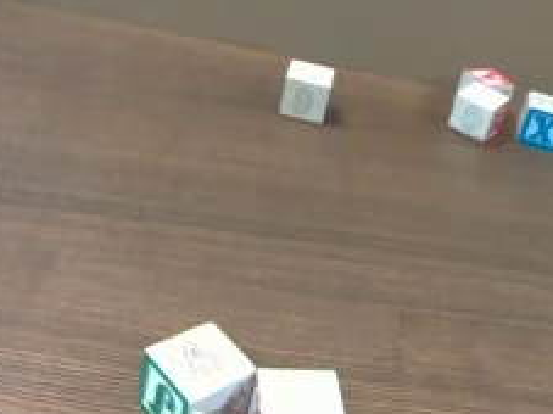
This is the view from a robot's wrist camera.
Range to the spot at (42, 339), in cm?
About 33.5 cm.
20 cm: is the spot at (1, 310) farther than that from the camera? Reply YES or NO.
YES.
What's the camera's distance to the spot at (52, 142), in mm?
Approximately 455 mm.
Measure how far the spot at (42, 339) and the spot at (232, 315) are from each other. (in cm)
Roughly 8.0 cm.
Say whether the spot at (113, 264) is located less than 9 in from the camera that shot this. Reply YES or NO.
NO.
